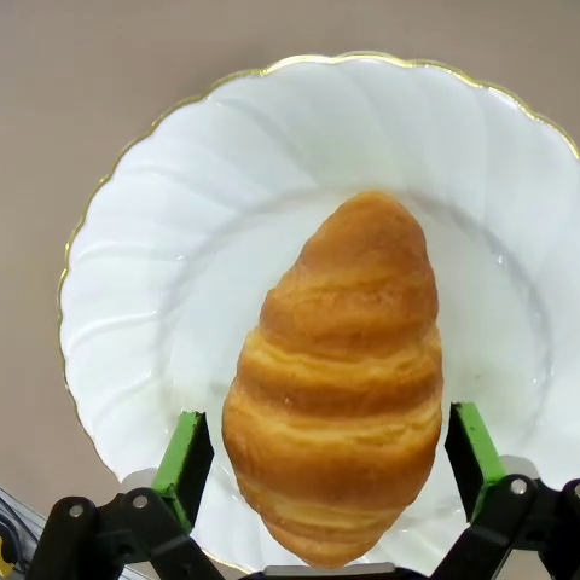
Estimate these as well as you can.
Q1. I'd like the distance from the camera to the bread at [342, 364].
A1. About 11.1 cm

Q2. I'd like the distance from the camera to the round white plate at [162, 242].
A2. About 13.4 cm

Q3. Estimate the bread at [342, 364]'s real width, not how big it looks in the image.
A3. About 6.1 cm

Q4. What distance is there between the round white plate at [162, 242] and the bread at [342, 364]?
A4. About 6.9 cm

